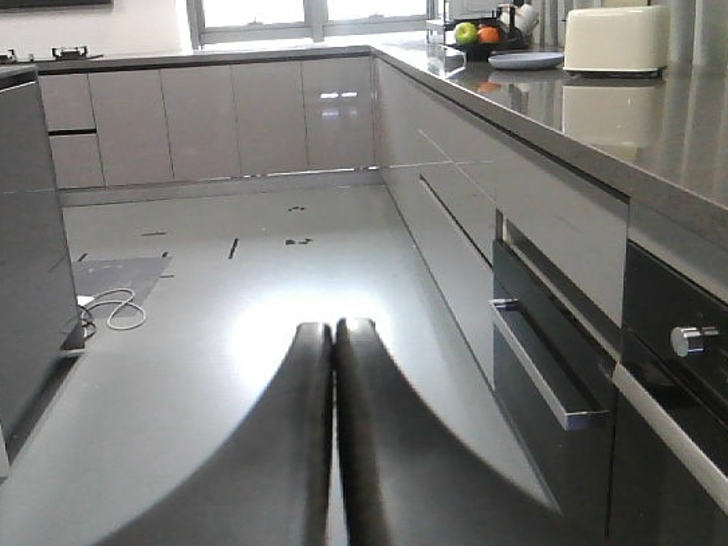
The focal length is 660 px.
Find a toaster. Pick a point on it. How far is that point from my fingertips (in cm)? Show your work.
Where the fingertips would meet: at (332, 361), depth ≈ 12.0 cm
Toaster: at (614, 38), depth ≈ 149.0 cm
Forward = object depth − fingertip depth = 149.0 − 12.0 = 137.0 cm
Right of the fingertips ≈ 63.1 cm
Down from the fingertips ≈ -38.2 cm
Straight-line distance = √(forward² + right² + down²) = √(137.0² + 63.1² + (-38.2)²) = 155.6 cm
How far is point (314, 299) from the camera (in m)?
2.420
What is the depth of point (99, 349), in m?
2.153
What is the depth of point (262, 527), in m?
0.060
